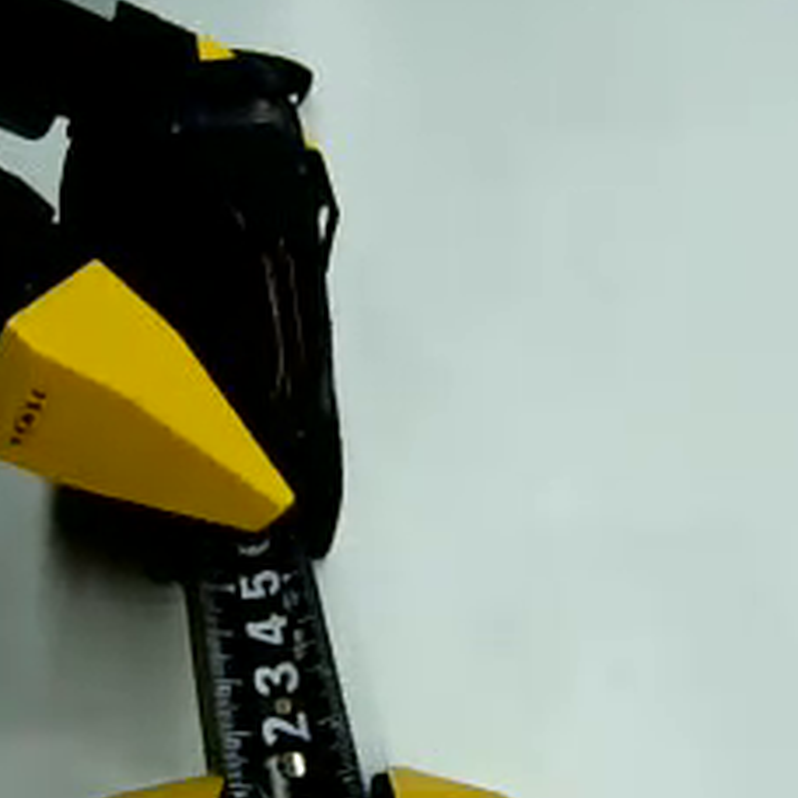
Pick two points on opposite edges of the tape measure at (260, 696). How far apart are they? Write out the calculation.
True size ≈ 2.3 cm
Edges: (205, 710), (338, 678)
Apparent size = sqrt((338 - 205)^2 + (710 - 678)^2) = 137 px
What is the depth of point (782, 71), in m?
0.304
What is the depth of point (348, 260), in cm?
22.0
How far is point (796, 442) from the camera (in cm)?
15.8
